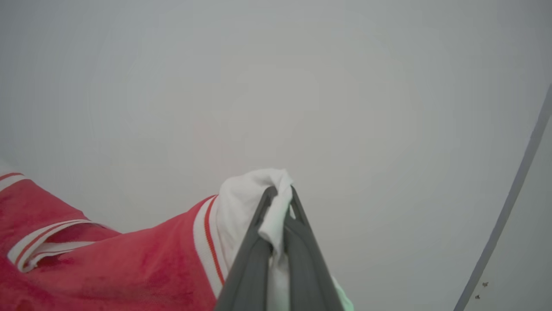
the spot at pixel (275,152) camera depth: 37 centimetres
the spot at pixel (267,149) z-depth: 37 centimetres
